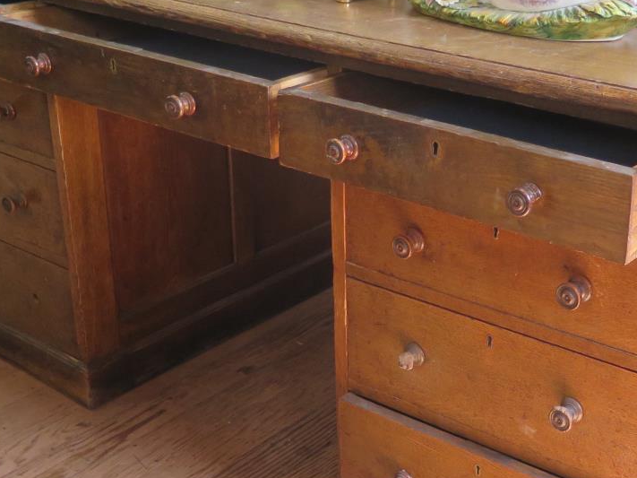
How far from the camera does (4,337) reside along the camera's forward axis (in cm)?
200

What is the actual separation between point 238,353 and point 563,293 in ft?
3.46

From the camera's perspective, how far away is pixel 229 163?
1.93m

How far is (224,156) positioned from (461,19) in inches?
30.2

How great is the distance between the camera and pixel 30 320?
1.93 meters

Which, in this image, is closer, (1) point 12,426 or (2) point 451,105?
(2) point 451,105

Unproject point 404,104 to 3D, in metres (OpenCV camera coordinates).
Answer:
(0.10, -0.16, 1.25)

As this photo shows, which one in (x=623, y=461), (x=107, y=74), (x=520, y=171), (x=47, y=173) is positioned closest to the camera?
(x=520, y=171)

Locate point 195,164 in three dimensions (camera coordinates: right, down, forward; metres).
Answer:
(-0.21, -0.13, 1.89)

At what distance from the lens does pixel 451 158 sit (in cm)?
103

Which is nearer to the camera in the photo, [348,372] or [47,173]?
[348,372]

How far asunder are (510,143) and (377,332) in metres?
0.43

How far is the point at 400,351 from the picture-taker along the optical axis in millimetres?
1340

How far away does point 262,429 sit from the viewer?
182 centimetres

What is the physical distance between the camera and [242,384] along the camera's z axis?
1.95m

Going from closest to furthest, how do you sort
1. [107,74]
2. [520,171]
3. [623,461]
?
1. [520,171]
2. [623,461]
3. [107,74]

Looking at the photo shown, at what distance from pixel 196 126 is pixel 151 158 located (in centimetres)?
54

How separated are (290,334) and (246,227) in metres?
0.23

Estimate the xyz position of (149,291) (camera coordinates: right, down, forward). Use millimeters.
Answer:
(-292, 92, 1914)

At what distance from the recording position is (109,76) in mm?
1379

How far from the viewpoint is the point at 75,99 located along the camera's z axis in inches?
57.3

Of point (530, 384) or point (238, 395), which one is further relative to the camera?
point (238, 395)

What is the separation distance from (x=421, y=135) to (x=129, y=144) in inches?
32.8
